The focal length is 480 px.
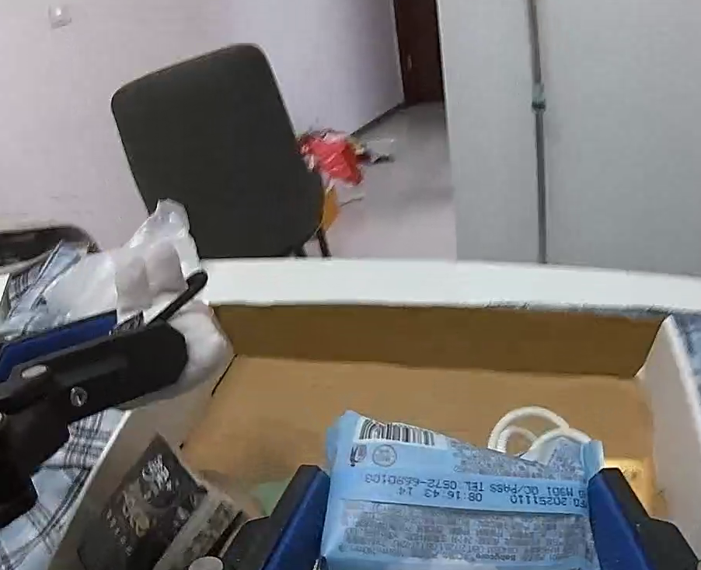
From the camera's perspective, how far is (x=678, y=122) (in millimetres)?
922

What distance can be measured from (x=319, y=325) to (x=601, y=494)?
0.570 ft

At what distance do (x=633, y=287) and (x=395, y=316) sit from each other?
6.74 inches

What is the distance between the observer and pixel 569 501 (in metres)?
0.096

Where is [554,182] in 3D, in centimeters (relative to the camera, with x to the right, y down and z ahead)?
(52.8, -28.7, 117.2)

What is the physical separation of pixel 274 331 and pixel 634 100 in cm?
110.8

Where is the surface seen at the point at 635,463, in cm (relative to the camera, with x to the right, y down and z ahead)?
(11.8, 7.4, 16.4)

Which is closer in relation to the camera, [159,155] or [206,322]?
[206,322]

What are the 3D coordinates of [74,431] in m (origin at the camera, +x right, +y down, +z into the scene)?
(-0.167, 0.076, 0.237)

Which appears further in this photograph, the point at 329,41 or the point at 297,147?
the point at 329,41

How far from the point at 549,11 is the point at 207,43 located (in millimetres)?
1639

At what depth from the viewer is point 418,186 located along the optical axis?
8.119ft

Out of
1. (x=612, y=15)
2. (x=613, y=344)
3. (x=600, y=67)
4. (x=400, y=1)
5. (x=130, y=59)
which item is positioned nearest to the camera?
(x=613, y=344)

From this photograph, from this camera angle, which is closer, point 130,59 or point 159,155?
point 159,155

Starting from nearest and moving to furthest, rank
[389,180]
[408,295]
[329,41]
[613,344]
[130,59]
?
[613,344], [408,295], [130,59], [389,180], [329,41]

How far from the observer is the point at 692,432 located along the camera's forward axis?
0.136m

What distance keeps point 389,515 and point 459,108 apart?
4.088ft

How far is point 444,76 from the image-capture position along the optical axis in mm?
1164

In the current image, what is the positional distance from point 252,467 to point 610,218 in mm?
1219

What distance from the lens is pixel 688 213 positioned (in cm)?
102.2

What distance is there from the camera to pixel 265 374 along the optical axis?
26.2 centimetres

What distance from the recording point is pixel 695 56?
81.8 cm

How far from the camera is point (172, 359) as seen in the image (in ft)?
0.435
